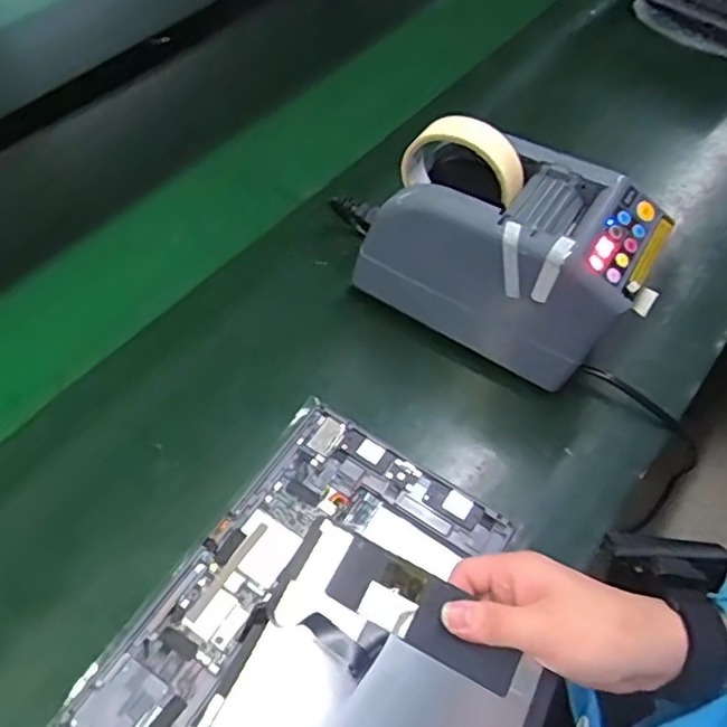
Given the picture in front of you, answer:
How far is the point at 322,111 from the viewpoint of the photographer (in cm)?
146.0

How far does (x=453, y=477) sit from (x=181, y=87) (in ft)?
3.374

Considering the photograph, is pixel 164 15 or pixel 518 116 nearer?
pixel 518 116

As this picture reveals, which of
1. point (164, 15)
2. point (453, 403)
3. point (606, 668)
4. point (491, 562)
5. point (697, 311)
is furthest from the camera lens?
point (164, 15)

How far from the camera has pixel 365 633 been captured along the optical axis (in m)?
0.375

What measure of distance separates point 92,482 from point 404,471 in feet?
0.741

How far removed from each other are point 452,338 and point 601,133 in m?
0.556

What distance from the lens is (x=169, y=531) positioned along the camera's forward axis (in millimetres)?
467

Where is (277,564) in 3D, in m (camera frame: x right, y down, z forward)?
(-0.056, 0.130, 0.428)

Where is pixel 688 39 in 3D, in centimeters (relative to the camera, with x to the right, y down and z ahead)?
(41.0, -40.9, 83.2)

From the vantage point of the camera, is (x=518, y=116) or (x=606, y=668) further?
(x=518, y=116)

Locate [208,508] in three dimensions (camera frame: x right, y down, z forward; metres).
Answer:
(-0.112, 0.104, 0.475)

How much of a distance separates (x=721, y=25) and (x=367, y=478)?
73.1cm

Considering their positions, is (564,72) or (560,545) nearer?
(560,545)

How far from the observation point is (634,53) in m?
0.844

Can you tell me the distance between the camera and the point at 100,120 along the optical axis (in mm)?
1031

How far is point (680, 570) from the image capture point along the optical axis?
392 millimetres

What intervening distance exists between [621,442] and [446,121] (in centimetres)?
28.0

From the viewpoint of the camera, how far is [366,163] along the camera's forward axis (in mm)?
629

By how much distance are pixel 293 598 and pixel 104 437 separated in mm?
207

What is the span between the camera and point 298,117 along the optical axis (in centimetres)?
140.8

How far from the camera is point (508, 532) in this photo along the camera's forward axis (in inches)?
17.57

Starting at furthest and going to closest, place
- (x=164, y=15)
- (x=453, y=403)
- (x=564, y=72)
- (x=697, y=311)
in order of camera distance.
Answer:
(x=164, y=15) → (x=564, y=72) → (x=697, y=311) → (x=453, y=403)
